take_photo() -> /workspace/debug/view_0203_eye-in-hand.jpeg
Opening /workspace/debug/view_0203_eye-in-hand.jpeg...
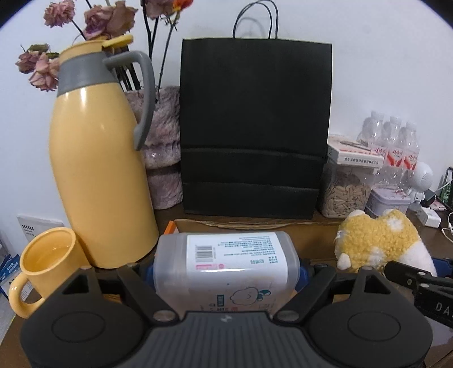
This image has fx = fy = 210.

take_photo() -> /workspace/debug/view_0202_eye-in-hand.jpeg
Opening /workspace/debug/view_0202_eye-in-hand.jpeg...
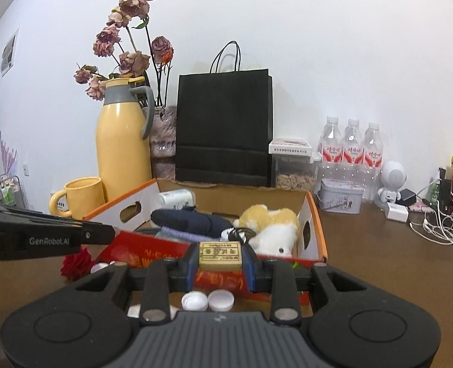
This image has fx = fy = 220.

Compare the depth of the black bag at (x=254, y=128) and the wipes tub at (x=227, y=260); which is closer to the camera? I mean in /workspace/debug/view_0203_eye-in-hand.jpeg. wipes tub
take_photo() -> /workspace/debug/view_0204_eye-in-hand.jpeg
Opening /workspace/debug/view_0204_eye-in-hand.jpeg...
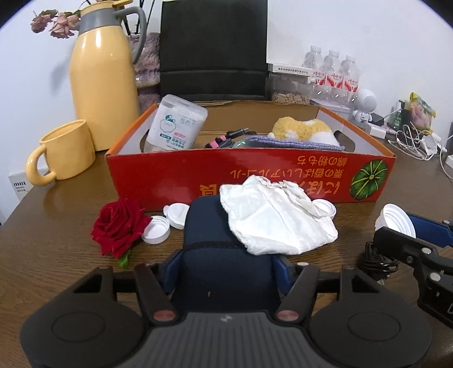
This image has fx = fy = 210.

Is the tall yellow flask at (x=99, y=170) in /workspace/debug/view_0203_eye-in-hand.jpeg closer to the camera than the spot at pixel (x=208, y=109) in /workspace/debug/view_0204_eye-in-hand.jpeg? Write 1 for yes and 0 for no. 1
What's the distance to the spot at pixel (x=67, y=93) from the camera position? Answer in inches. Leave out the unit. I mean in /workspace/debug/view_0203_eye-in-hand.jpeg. 6.8
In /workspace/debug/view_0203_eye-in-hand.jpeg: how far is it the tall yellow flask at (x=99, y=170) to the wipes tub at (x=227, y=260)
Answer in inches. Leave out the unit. 7.8
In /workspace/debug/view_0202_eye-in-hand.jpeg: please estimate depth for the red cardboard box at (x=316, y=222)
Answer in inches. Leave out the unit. 11.5
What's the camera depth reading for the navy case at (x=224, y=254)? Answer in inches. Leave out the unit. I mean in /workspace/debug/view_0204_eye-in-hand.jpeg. 5.1
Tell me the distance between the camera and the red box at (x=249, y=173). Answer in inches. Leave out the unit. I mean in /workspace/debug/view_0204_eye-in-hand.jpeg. 7.6
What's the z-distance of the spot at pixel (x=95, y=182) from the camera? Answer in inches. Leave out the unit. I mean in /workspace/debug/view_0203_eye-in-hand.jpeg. 8.5
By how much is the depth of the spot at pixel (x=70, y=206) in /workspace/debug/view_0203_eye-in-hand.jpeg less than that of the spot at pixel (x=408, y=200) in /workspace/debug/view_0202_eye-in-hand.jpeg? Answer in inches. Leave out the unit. 10.7
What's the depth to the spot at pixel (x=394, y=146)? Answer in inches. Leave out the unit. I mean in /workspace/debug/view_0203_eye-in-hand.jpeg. 14.5
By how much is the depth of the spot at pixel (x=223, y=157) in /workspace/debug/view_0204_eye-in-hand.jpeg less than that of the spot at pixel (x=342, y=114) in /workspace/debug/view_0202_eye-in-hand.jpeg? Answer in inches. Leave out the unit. 14.9
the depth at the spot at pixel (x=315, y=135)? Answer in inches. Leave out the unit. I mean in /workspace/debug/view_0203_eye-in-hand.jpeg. 12.4
